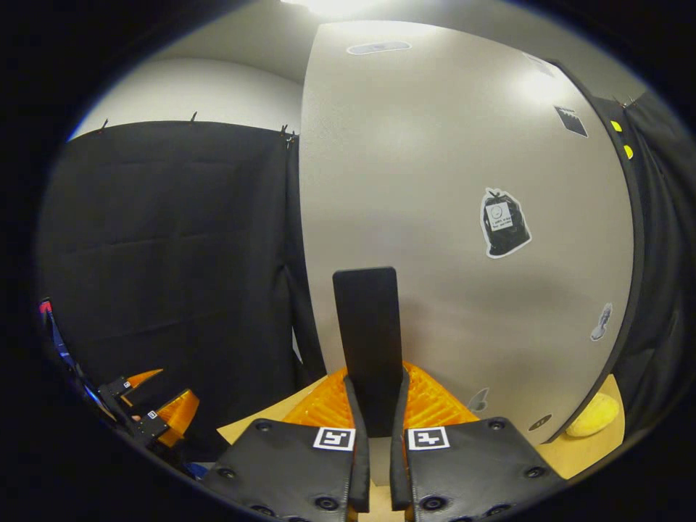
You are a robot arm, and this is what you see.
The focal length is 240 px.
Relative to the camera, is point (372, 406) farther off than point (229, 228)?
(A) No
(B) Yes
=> (A)
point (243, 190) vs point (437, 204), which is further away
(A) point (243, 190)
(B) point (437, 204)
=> (A)
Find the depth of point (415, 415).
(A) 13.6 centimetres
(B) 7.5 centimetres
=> (B)
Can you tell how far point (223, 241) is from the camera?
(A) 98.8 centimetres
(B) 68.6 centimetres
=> (B)
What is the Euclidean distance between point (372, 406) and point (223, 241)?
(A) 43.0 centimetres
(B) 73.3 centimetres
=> (B)
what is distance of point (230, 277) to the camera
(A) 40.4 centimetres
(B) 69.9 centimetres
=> (B)
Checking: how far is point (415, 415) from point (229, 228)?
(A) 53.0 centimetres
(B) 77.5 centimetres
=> (B)
